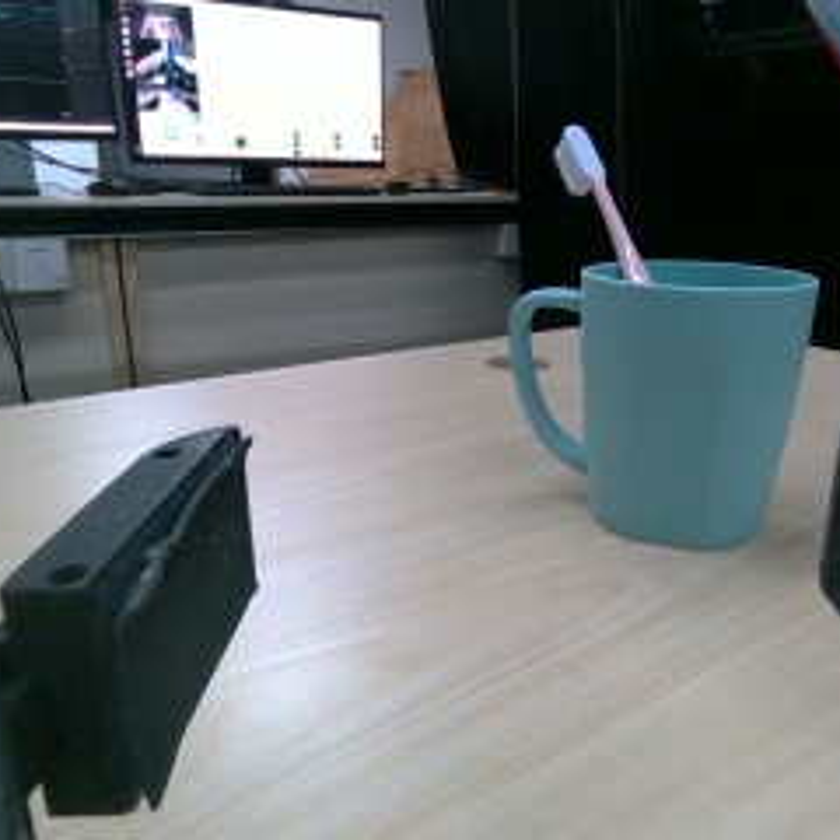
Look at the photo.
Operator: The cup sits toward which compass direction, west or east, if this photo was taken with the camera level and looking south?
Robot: West
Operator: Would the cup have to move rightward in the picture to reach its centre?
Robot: No
